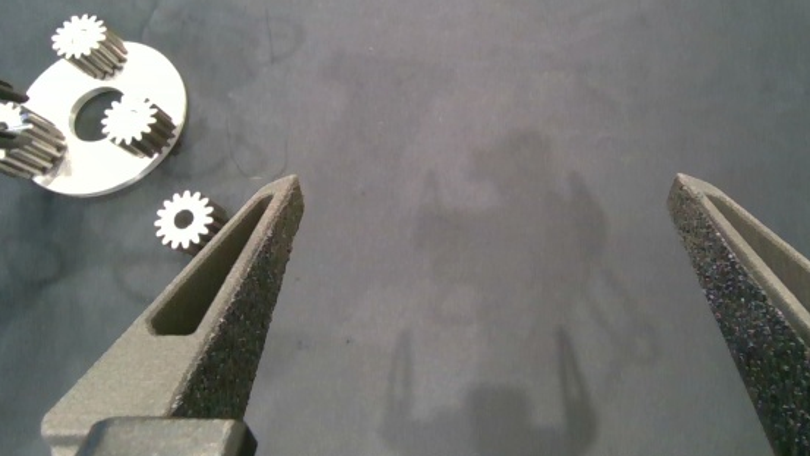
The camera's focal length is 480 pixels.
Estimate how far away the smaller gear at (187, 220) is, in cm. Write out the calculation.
Physical size ≈ 4.1 cm
Edges: (169, 247), (205, 196)
Apparent size = √((205 − 169)² + (247 − 196)²) = 62 px
Depth = focal length × physical size / apparent size = 480 × 4.1 / 62 = 31.7 cm
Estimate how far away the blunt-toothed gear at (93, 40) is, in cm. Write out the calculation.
Physical size ≈ 3.8 cm
Edges: (78, 66), (103, 25)
Apparent size = √((103 − 78)² + (66 − 25)²) = 48 px
Depth = focal length × physical size / apparent size = 480 × 3.8 / 48 = 38.0 cm
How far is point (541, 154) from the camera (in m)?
0.357
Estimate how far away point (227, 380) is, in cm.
8.1
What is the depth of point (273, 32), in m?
0.408
